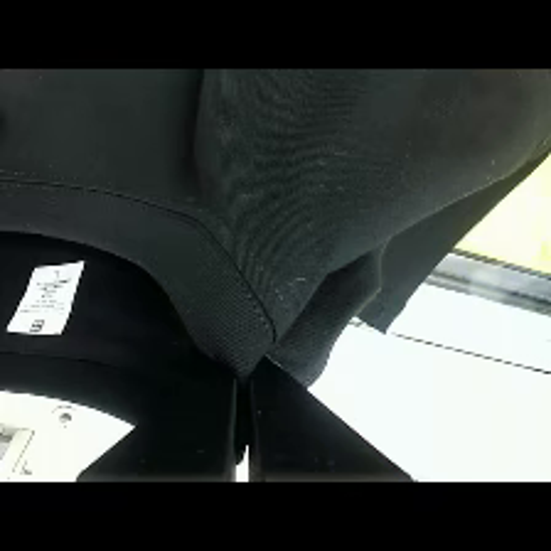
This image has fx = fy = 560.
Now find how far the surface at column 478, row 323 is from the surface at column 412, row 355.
Approx. 5.0 cm

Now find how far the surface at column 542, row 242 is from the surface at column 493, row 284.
Approx. 4.1 cm

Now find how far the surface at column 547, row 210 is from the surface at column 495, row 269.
Approx. 4.9 cm

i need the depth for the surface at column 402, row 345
Approx. 39.6 cm

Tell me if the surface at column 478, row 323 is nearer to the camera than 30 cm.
No

